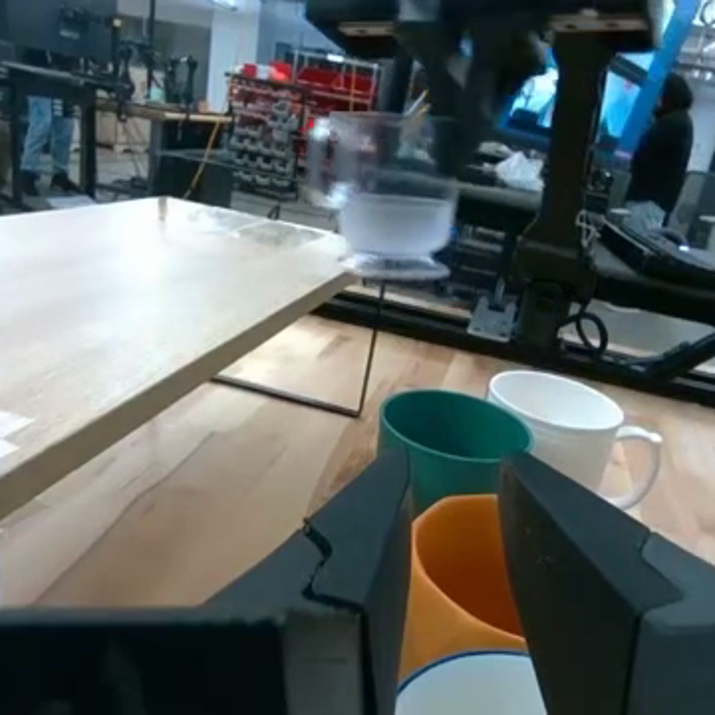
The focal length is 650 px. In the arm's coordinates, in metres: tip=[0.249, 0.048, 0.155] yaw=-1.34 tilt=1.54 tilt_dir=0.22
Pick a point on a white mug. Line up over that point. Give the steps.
White mug: pixel (572, 418)
Where the gripper would land: below the image
Offset right in the image ≈ 0.125 m
Offset up in the image ≈ 0.285 m
Image right, in the arm's axes = (cos(yaw), sin(yaw)) = (cos(-1.34), sin(-1.34)) = (0.229, -0.973)
Image up, in the arm's axes = (-sin(yaw), cos(yaw)) = (0.973, 0.229)
Move = offset right · image right + offset up · image up = 0.125 · (0.229, -0.973) + 0.285 · (0.973, 0.229) = (0.306, -0.056) m
Goal = tip + move = (0.249, 0.048) + (0.306, -0.056) = (0.555, -0.008) m
Length of the move = √(0.306² + (-0.056)²) = 0.311 m
Already lined up (within 0.02 m)? 0.311 ≥ 0.02, so no
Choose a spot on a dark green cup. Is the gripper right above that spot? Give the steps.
Dark green cup: pixel (457, 433)
Where the gripper would land: below the image
Offset right in the image ≈ 0.042 m
Offset up in the image ≈ 0.228 m
Image right, in the arm's axes = (cos(yaw), sin(yaw)) = (cos(-1.34), sin(-1.34)) = (0.229, -0.973)
Image up, in the arm's axes = (-sin(yaw), cos(yaw)) = (0.973, 0.229)
Move = offset right · image right + offset up · image up = 0.042 · (0.229, -0.973) + 0.228 · (0.973, 0.229) = (0.231, 0.011) m
Goal = tip + move = (0.249, 0.048) + (0.231, 0.011) = (0.480, 0.059) m
Length of the move = √(0.231² + 0.011²) = 0.231 m
Lined up (within 0.02 m)? 0.231 ≥ 0.02, so no
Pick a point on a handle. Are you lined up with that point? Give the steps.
Handle: pixel (628, 433)
Where the gripper would land: below the image
Offset right in the image ≈ 0.164 m
Offset up in the image ≈ 0.281 m
Image right, in the arm's axes = (cos(yaw), sin(yaw)) = (cos(-1.34), sin(-1.34)) = (0.229, -0.973)
Image up, in the arm's axes = (-sin(yaw), cos(yaw)) = (0.973, 0.229)
Move = offset right · image right + offset up · image up = 0.164 · (0.229, -0.973) + 0.281 · (0.973, 0.229) = (0.311, -0.095) m
Goal = tip + move = (0.249, 0.048) + (0.311, -0.095) = (0.560, -0.047) m
Length of the move = √(0.311² + (-0.095)²) = 0.325 m
Lined up (within 0.02 m)? 0.325 ≥ 0.02, so no
